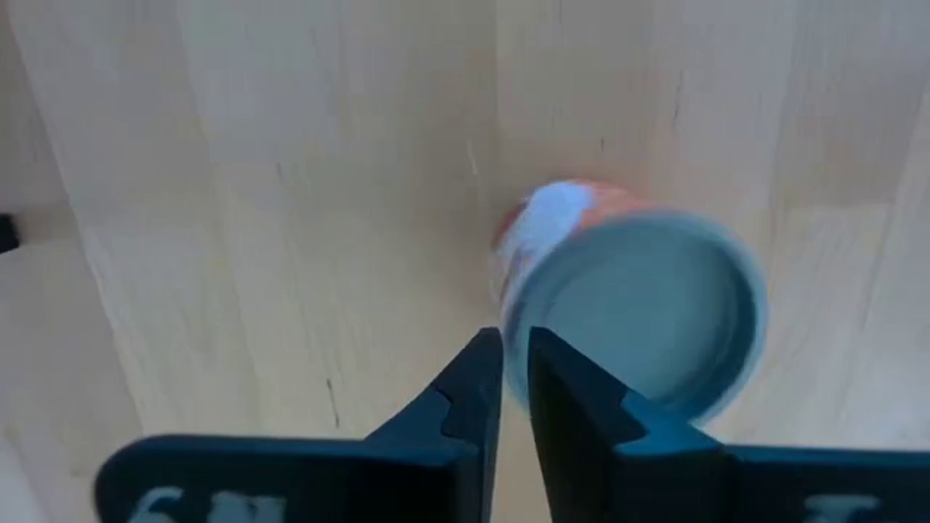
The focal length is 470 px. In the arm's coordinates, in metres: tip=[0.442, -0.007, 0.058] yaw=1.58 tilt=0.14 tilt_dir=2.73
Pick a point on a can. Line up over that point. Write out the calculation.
Can: at (621, 273)
Spot straight below the gripper: (490, 286)
Offset right in the picture ≈ 0.028 m
Offset up in the picture ≈ 0.015 m
Picture right, in the arm's axes = (cos(yaw), sin(yaw)) = (cos(1.58), sin(1.58)) = (-0.009, 1.000)
Picture up, in the arm's axes = (-sin(yaw), cos(yaw)) = (-1.000, -0.009)
Move = offset right * picture right + offset up * picture up = 0.028 * (-0.009, 1.000) + 0.015 * (-1.000, -0.009) = (-0.015, 0.028) m
New position = tip + move = (0.442, -0.007) + (-0.015, 0.028) = (0.427, 0.021) m
Length of the move = sqrt((-0.015)^2 + 0.028^2) = 0.032 m
Lined up before the move (within 0.02 m)? 0.032 >= 0.02, so no
